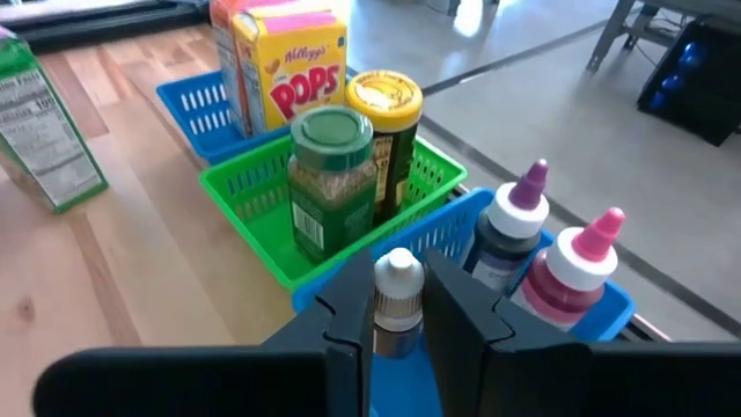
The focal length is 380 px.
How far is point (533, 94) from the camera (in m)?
2.212
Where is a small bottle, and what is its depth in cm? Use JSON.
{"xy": [559, 291], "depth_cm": 17.7}
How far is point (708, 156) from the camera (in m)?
1.913
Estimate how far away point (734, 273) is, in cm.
140.9
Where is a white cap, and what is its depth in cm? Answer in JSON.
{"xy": [518, 224], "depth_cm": 18.6}
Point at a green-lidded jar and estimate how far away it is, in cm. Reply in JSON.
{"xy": [332, 169], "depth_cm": 19.8}
